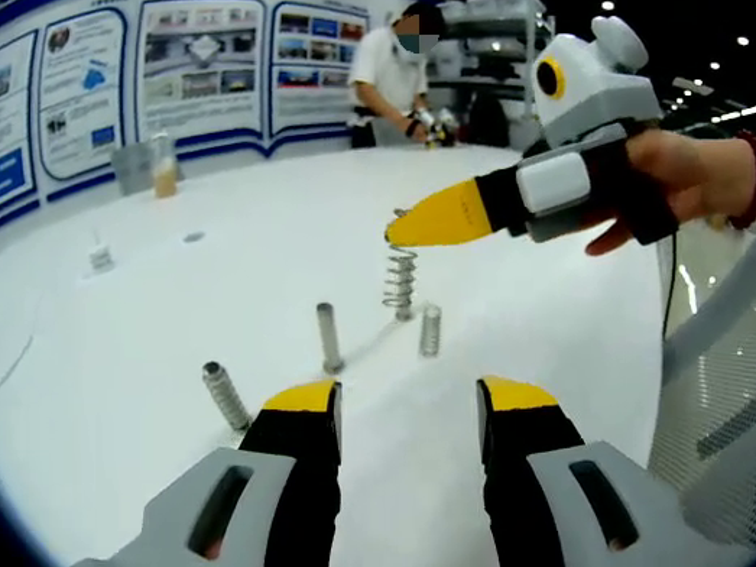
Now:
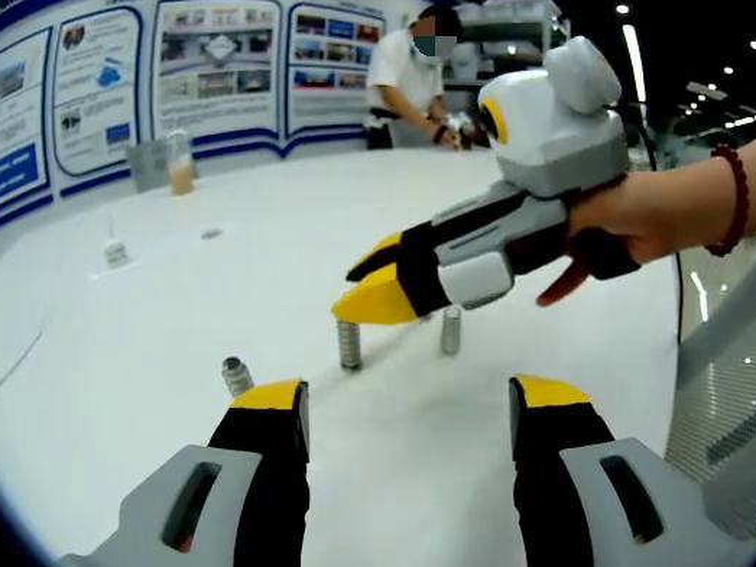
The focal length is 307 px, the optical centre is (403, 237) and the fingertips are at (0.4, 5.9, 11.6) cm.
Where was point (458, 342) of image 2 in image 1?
[438, 342]
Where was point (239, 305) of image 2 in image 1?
[221, 309]
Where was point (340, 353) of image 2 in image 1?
[321, 355]
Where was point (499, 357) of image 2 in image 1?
[478, 356]
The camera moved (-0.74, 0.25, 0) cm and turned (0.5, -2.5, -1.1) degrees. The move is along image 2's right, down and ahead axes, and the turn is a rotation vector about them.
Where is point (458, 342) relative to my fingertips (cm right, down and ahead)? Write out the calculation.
In image 1: (438, 342)
Lens distortion: small
With the camera's turn undone = (438, 342) rotated by (-0.5, 2.5, 1.1) degrees = (450, 346)
Parallax in x = 450 - 458 = -8 px, too small to triangulate
Estimated depth ~ 23.8 cm
Right of the camera ~ 4.5 cm
Down from the camera ~ 8.6 cm
From the fingertips = (right, down, depth) - fingertips = (4.5, 8.6, 23.8) - (0.4, 5.9, 11.6) = (4.1, 2.7, 12.2) cm
Between the fingers? no
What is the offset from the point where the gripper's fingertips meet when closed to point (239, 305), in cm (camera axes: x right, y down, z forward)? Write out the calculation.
In image 1: (221, 309)
Lens distortion: too large to triangulate
Estimated depth ~ 27.3 cm
Right of the camera ~ -16.6 cm
Down from the camera ~ 6.9 cm
From the fingertips = (right, down, depth) - fingertips = (-16.6, 6.9, 27.3) - (0.4, 5.9, 11.6) = (-17.0, 1.0, 15.7) cm
Between the fingers? no
